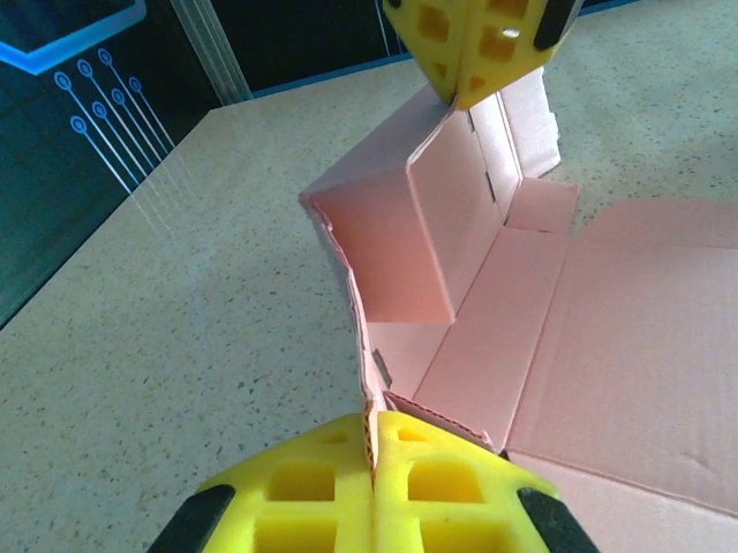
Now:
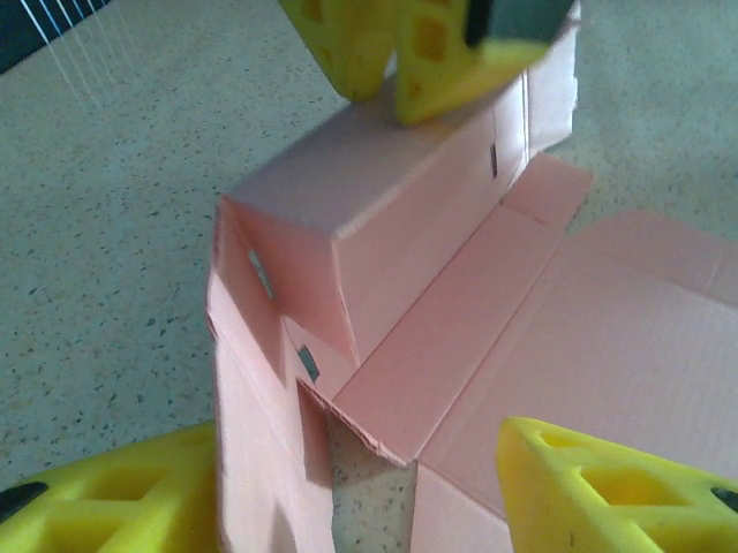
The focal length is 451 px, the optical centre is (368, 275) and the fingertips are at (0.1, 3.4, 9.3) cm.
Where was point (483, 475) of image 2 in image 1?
[574, 446]
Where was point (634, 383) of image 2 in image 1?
[685, 342]
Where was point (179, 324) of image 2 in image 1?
[264, 382]
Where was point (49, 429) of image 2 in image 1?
[173, 484]
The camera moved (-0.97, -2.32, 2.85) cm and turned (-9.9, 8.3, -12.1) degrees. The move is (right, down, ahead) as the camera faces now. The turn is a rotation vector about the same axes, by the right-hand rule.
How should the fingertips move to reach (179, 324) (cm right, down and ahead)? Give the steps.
Match in image 1: (264, 382)
Lens distortion: small
Corrected for the turn = (264, 382) rotated by (9.9, -8.3, 12.1) degrees = (183, 274)
Shift in y = 274 - 324 = -50 px
Pixels from centre = 274 - 275 = -1 px
Depth = (focal length × move down - pixels from centre × move ahead) / shift = (451 × (-2.32) - (-1) × 2.85) / (-50) = (-1046.32 - (-2.85)) / (-50) = -1043.47 / (-50) = 20.9 cm
Right of the camera = (x - centre x) × depth / focal length = (179 - 368) × 20.9 / 451 = -8.8 cm
Down from the camera = (y - centre y) × depth / focal length = (324 - 275) × 20.9 / 451 = 2.3 cm
From the fingertips = (right, down, depth) - fingertips = (-8.8, 2.3, 20.9) - (0.1, 3.4, 9.3) = (-8.9, -1.1, 11.6) cm
Is that point where the fingertips would close? no
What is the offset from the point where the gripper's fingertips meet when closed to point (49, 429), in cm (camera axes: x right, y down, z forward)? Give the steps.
Match in image 1: (173, 484)
Lens distortion: small
Corrected for the turn = (173, 484) rotated by (9.9, -8.3, 12.1) degrees = (70, 357)
Shift in y = 357 - 429 = -72 px
Pixels from centre = 357 - 275 = 82 px
Depth = (focal length × move down - pixels from centre × move ahead) / shift = (451 × (-2.32) - 82 × 2.85) / (-72) = (-1046.32 - 233.7) / (-72) = -1280.02 / (-72) = 17.8 cm
Right of the camera ≈ -12.8 cm
Down from the camera ≈ 6.2 cm
From the fingertips = (right, down, depth) - fingertips = (-12.8, 6.2, 17.8) - (0.1, 3.4, 9.3) = (-12.9, 2.8, 8.5) cm
Is that point where the fingertips would close? no
